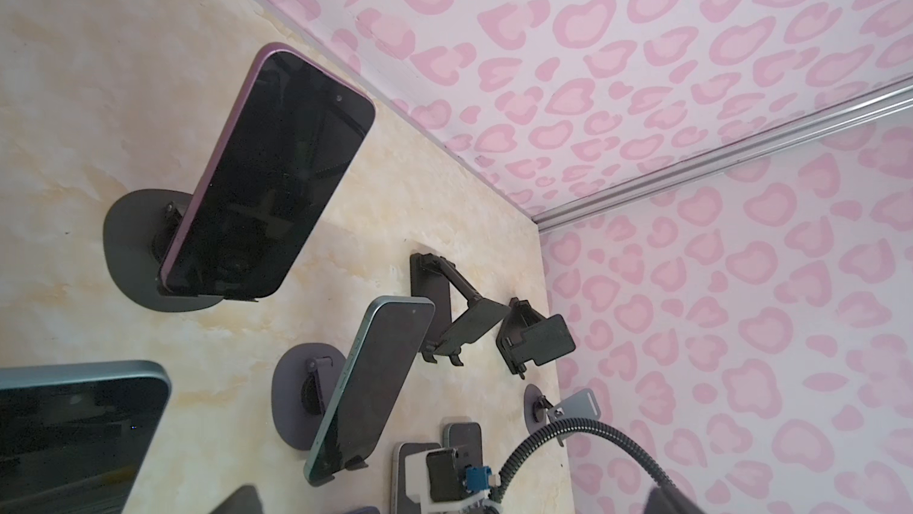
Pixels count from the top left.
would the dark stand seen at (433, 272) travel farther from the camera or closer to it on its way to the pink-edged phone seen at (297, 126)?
closer
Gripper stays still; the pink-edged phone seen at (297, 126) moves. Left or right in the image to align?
right
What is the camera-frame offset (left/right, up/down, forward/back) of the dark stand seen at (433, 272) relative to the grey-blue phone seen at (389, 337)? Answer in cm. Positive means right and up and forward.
2.2, 4.8, 21.5
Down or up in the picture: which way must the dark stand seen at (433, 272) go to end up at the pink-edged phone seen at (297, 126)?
up
